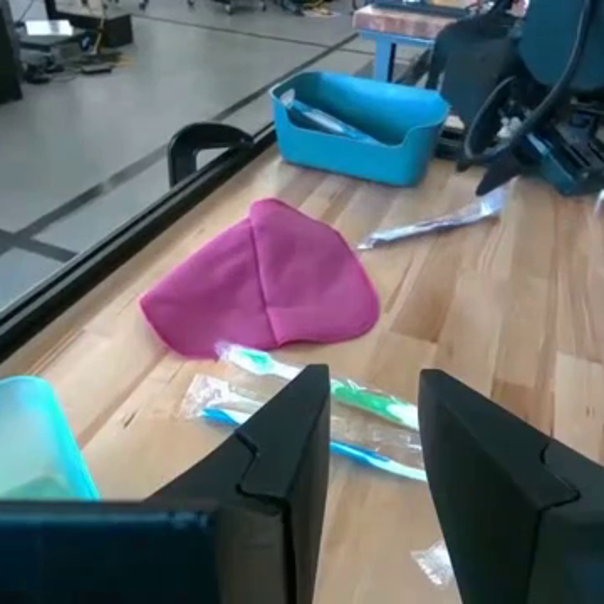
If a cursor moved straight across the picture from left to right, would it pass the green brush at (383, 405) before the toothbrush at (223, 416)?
No.

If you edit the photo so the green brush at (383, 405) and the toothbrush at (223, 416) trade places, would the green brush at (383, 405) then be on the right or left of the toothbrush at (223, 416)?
Left.

